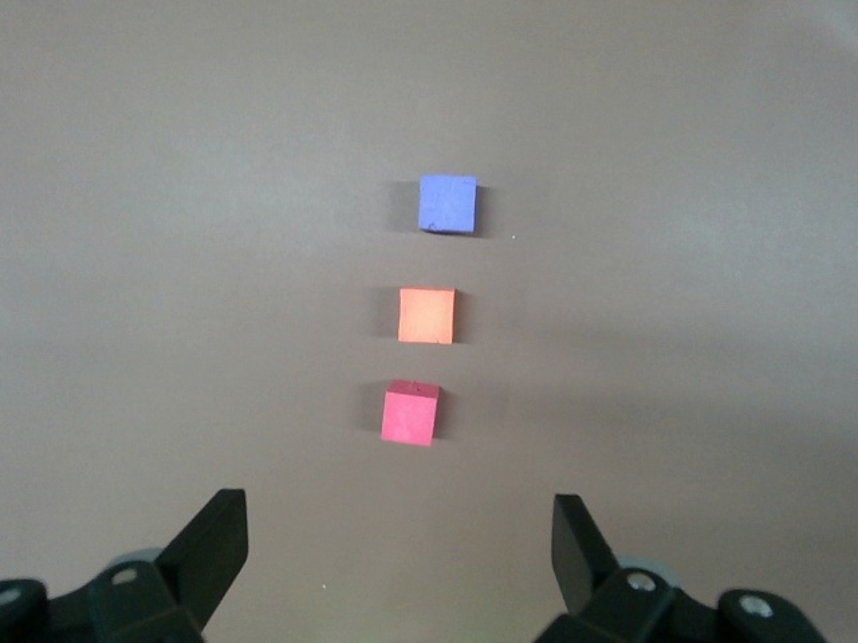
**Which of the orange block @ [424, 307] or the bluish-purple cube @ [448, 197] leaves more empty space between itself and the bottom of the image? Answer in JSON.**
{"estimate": "the bluish-purple cube"}

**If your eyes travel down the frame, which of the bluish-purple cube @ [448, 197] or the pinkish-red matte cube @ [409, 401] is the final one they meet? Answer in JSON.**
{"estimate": "the pinkish-red matte cube"}

